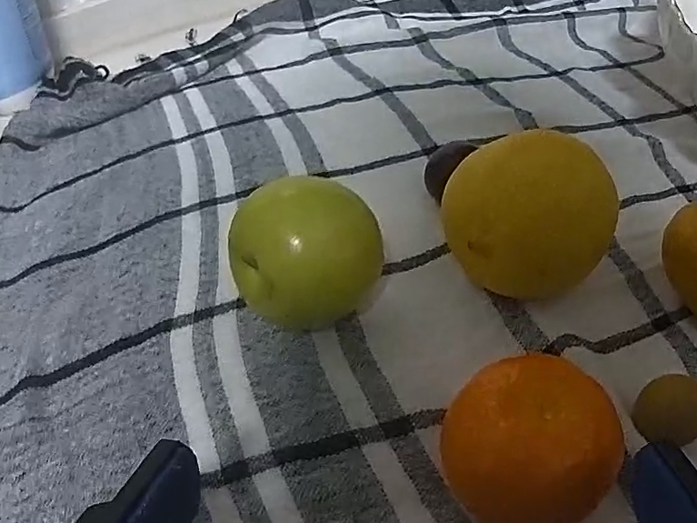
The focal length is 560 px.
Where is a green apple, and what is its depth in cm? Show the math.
Location: (303, 243)
Edge pixels: (291, 176), (321, 328)
Apparent size = √((321 - 291)² + (328 - 176)²) = 155 px
Actual size ≈ 4.7 cm
Depth = focal length · actual size / apparent size = 560 · 4.7 / 155 = 17.0 cm
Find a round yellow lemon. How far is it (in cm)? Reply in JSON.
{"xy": [531, 206], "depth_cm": 16.0}
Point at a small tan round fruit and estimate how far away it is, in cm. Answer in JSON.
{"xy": [672, 407], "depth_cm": 14.4}
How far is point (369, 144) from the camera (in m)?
0.26
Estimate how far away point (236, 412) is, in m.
0.16
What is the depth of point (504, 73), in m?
0.31
